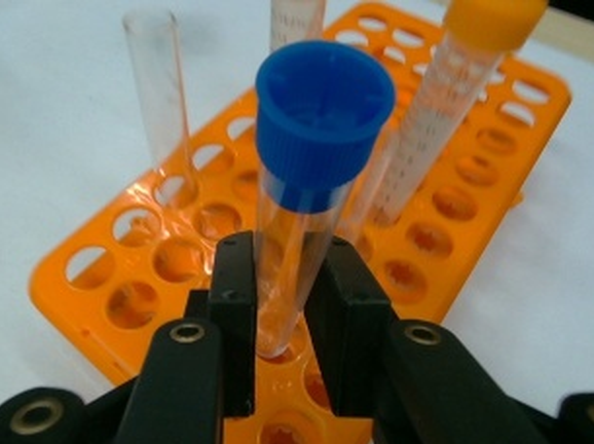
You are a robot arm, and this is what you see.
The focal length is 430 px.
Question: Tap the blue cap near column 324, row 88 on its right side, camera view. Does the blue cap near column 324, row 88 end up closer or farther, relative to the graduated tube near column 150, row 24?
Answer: Closer.

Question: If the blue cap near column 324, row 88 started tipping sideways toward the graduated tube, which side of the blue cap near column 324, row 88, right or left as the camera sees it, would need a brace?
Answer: Left.

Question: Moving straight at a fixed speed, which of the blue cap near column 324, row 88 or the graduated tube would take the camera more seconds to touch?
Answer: The graduated tube.

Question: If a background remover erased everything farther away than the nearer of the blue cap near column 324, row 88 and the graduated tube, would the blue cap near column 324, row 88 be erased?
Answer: No.

